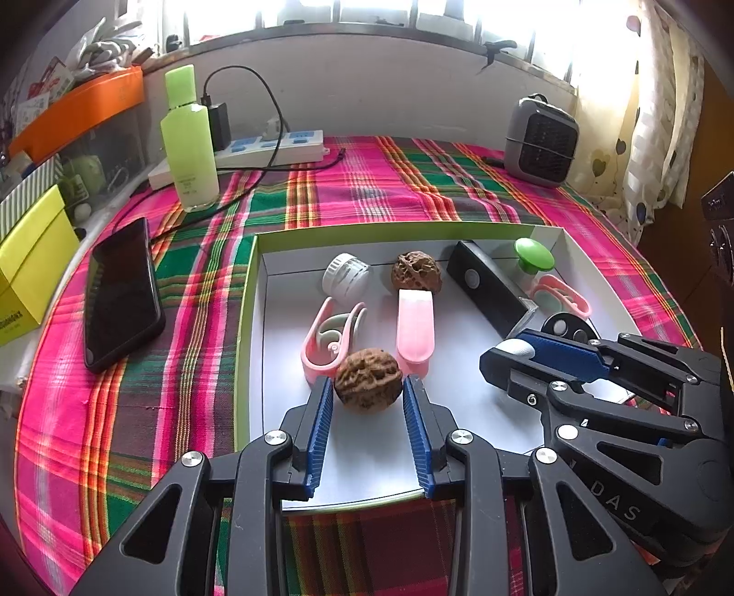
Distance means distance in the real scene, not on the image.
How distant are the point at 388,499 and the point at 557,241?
0.236 meters

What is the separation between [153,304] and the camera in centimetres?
15.1

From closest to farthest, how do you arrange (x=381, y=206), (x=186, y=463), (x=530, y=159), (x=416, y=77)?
(x=186, y=463) < (x=381, y=206) < (x=530, y=159) < (x=416, y=77)

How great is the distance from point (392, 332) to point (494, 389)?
0.066 m

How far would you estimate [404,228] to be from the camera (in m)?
0.173

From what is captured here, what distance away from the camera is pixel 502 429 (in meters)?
0.124

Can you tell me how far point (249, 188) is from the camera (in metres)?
0.262

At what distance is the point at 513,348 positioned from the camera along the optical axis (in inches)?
5.03

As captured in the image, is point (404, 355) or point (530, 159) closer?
point (404, 355)

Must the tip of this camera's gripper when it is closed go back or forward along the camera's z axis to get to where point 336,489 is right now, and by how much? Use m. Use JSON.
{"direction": "back", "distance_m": 0.026}

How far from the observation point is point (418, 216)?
0.243 metres

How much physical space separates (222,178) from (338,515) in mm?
363

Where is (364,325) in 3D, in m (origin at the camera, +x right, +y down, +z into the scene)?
(-0.002, 0.008, 0.161)

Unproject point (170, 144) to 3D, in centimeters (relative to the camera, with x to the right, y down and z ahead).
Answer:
(-18.3, -15.6, 18.1)

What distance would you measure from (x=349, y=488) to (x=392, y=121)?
573 millimetres

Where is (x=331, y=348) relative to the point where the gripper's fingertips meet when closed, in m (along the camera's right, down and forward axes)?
(-0.016, -0.018, 0.000)

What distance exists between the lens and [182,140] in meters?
0.184

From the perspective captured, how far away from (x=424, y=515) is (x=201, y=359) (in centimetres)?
14.1

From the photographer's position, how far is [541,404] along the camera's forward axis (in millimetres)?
96

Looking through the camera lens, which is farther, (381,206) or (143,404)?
(381,206)

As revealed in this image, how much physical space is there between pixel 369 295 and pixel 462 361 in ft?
0.227

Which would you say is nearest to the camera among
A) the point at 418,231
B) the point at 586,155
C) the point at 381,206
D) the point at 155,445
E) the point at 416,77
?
the point at 155,445

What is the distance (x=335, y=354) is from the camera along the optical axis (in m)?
0.129

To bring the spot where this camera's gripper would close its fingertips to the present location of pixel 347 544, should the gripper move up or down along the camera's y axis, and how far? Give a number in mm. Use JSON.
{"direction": "down", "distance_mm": 64}

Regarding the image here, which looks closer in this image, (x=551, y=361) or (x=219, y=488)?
(x=219, y=488)

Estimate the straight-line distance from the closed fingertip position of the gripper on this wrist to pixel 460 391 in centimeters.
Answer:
5.0

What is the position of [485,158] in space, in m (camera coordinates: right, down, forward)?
(0.193, -0.250, 0.383)
